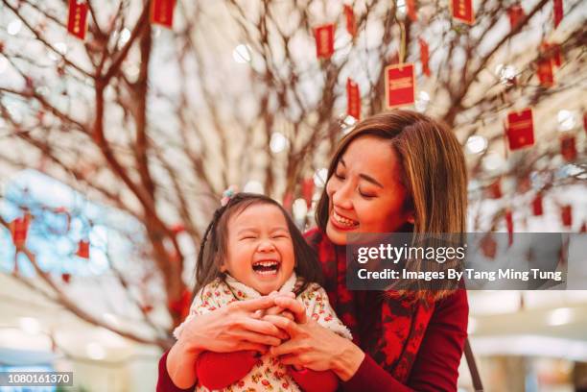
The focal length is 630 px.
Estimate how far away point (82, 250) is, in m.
2.338
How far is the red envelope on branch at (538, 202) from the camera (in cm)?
248.7
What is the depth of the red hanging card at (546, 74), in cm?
246.1
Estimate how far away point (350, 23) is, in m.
2.398
